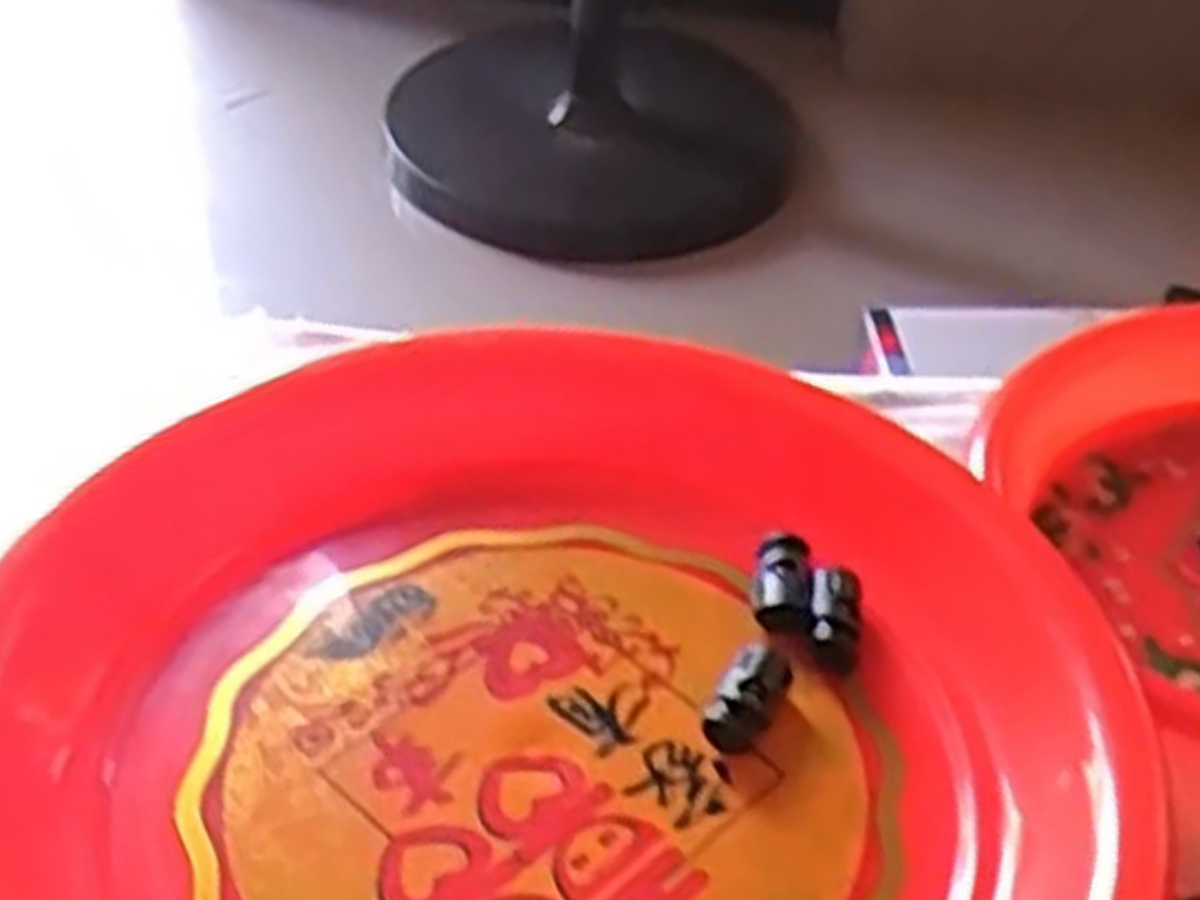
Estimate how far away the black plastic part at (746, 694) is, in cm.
35.0
